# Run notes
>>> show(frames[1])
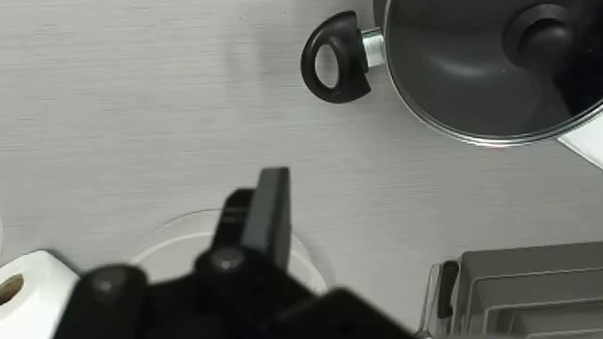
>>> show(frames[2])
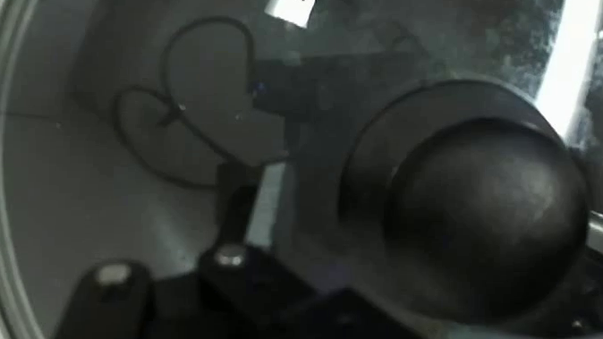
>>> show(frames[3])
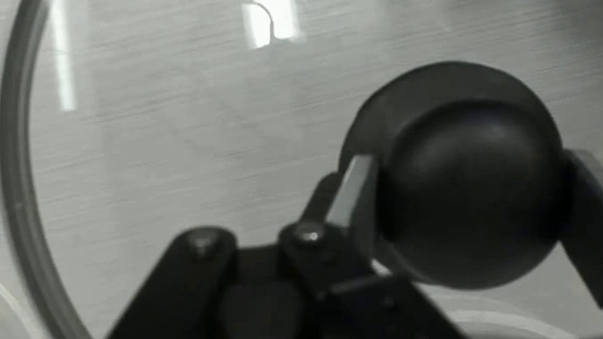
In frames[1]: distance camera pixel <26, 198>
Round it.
0.75 m.

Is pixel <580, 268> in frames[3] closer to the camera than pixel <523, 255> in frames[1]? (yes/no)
Yes.

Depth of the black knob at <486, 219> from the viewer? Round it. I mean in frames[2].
0.14 m.

